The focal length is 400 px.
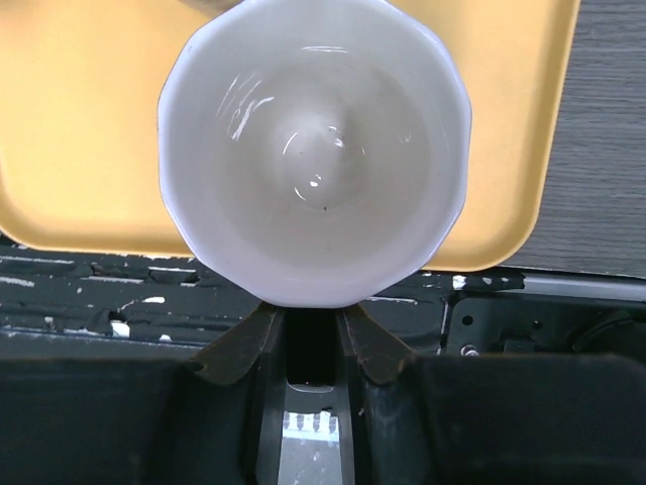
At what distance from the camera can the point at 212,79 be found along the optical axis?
0.353ft

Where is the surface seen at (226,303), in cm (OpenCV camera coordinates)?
(-5.6, 3.5, 24.6)

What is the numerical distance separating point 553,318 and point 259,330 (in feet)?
0.660

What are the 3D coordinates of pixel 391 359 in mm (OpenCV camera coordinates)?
(15, 22, 79)

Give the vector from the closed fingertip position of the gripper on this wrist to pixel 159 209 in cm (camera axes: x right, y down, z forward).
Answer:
(-8.9, -3.9, 7.9)

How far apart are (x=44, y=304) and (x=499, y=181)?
287mm

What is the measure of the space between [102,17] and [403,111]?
177 millimetres

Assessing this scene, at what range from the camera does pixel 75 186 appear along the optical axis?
228 mm

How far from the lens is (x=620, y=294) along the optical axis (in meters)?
0.227

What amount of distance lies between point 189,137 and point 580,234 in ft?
0.704

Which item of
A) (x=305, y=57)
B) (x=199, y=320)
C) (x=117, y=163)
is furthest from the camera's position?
(x=199, y=320)

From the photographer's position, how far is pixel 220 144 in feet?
0.387

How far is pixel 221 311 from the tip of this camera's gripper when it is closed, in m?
0.116

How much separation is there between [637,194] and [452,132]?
17.1cm

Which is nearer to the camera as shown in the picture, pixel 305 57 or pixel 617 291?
pixel 305 57

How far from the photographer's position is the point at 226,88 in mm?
112

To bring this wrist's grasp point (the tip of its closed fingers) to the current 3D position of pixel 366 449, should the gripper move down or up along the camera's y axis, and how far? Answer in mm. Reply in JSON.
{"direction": "down", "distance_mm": 18}

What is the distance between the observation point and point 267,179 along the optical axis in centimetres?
13.0

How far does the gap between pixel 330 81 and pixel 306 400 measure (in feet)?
0.674

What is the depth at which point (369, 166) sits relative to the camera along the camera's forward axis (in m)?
0.129

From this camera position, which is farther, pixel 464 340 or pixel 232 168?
pixel 464 340

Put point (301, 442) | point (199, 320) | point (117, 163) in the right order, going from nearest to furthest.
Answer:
point (117, 163), point (199, 320), point (301, 442)

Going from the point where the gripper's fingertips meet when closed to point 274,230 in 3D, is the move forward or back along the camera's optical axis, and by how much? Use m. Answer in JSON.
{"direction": "back", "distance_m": 0.025}

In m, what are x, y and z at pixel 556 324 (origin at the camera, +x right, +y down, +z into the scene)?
(0.139, 0.045, 0.229)

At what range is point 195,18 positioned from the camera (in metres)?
0.198

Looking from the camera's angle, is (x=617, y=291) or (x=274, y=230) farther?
(x=617, y=291)

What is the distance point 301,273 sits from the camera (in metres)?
0.115
